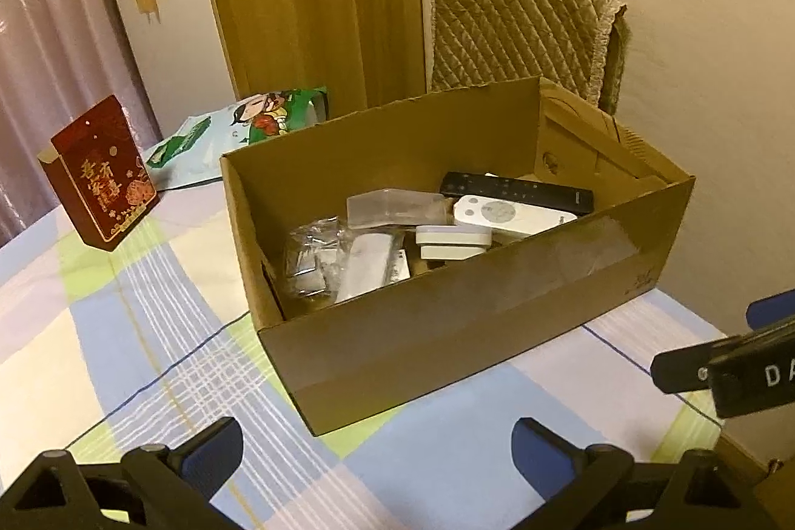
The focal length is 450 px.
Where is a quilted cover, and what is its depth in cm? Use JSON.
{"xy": [528, 28], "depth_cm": 66.8}
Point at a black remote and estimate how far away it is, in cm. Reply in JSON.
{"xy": [516, 191], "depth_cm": 40.6}
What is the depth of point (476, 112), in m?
0.402
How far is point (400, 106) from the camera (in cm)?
37.3
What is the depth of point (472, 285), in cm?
25.2
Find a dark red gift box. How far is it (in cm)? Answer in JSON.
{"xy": [100, 172], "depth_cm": 43.2}
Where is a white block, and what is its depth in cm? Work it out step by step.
Pixel: (451, 241)
Edges: (417, 243), (492, 241)
Span in pixels = sqrt((492 - 417)^2 + (243 - 241)^2) = 75 px
Real span: about 6.0 cm
Depth = focal length * real span / span in pixels = 450 * 6.0 / 75 = 36.0 cm
